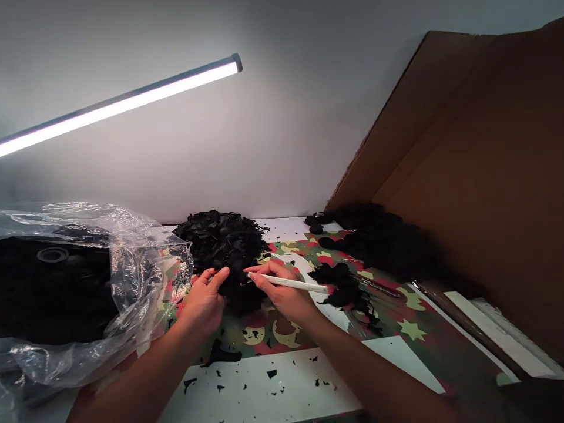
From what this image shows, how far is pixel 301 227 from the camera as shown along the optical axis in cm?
61.9

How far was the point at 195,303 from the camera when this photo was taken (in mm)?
260

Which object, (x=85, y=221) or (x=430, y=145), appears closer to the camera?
(x=85, y=221)

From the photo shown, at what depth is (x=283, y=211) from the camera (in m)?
0.631

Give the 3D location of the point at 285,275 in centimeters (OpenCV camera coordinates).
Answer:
(0.3, 13.7, 30.6)

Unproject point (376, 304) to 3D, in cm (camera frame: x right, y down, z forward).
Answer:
(17.8, 24.5, 42.6)

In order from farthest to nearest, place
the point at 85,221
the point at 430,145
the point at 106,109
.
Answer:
the point at 430,145 → the point at 85,221 → the point at 106,109

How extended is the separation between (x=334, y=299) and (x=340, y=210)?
0.366 meters

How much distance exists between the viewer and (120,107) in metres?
0.189

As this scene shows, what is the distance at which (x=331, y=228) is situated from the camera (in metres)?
0.638

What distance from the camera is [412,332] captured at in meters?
0.396

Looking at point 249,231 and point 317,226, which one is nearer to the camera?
point 249,231

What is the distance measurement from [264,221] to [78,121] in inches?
20.22

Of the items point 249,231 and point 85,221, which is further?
point 249,231

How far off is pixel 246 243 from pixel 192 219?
0.605 ft

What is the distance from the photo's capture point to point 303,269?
0.466 metres

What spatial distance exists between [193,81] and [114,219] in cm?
33.5

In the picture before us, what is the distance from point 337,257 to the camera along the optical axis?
0.528m

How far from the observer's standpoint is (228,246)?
1.457ft

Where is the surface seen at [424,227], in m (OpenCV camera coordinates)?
(0.333, 0.051, 0.544)

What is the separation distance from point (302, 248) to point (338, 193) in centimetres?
25.9

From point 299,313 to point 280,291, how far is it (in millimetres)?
43

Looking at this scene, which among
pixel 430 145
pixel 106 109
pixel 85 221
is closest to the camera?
pixel 106 109
